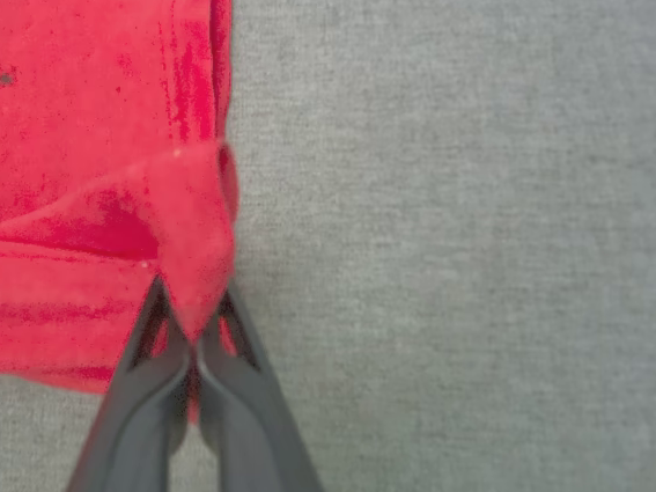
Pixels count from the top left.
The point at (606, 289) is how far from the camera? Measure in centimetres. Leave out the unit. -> 17.8
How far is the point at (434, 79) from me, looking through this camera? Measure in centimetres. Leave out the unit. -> 19.2
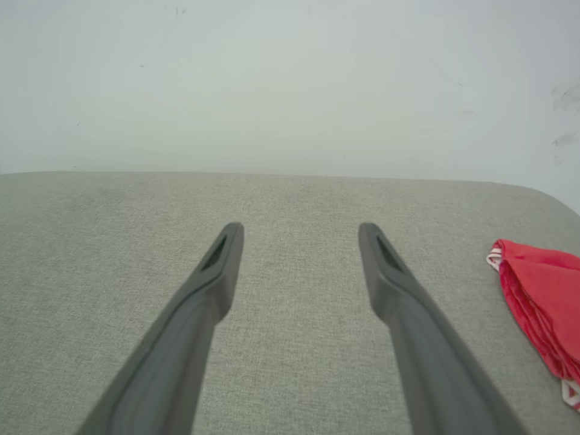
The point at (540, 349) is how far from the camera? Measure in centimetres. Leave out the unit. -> 22.7
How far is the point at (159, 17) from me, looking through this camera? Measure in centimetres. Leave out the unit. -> 56.0
